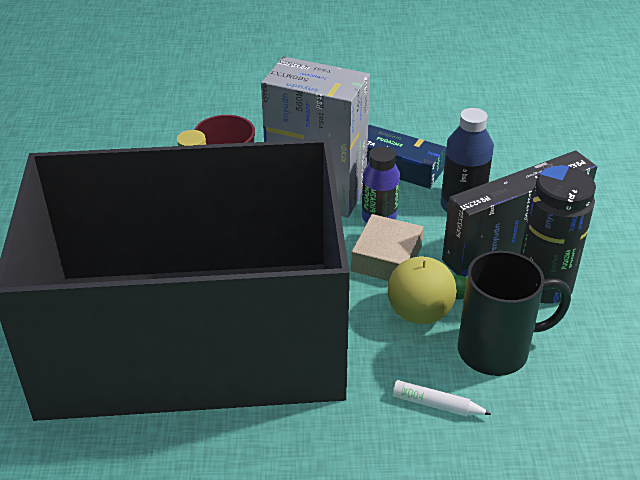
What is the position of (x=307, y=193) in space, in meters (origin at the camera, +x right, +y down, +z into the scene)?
(-0.013, -0.049, 0.966)

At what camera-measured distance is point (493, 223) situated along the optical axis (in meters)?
0.989

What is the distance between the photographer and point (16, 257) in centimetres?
82.4

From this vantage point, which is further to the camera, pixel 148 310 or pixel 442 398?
pixel 442 398

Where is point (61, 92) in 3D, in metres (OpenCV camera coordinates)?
(-0.372, -0.212, 1.316)

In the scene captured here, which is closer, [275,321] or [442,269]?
[275,321]

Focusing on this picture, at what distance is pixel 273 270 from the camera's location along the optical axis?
3.368ft

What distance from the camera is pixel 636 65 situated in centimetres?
137.0

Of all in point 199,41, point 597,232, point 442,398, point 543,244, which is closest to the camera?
point 442,398

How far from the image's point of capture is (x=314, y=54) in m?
1.397

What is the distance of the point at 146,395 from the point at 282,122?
1.171 feet

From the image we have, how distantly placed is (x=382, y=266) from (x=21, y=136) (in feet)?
1.801

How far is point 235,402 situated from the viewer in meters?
0.879

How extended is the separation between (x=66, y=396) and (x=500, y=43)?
2.921 feet

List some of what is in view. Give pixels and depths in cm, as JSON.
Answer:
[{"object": "bottle", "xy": [467, 155], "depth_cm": 104.3}, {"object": "box", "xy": [321, 114], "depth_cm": 101.8}]

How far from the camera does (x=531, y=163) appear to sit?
118.3 cm

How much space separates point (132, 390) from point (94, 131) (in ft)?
1.636

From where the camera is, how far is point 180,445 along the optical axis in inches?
33.49
